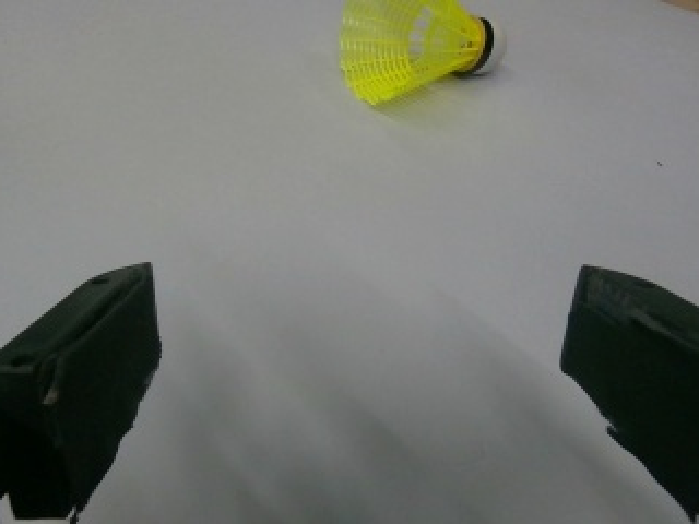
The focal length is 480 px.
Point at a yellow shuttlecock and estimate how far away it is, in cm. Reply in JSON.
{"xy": [413, 40], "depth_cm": 22.7}
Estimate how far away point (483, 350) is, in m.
0.151
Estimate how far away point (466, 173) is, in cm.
20.3
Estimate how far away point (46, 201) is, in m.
0.180
